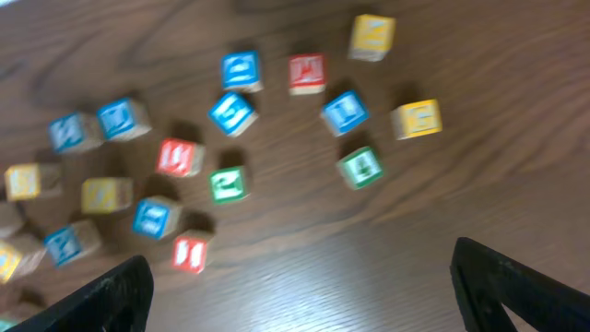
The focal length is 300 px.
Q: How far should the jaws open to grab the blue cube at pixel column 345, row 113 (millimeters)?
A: 36
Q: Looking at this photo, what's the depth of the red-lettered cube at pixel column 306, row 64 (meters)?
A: 0.28
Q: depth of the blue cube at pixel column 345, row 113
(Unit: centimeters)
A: 27
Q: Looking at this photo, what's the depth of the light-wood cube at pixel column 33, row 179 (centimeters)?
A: 29
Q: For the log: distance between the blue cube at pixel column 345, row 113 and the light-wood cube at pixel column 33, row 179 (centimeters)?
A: 31
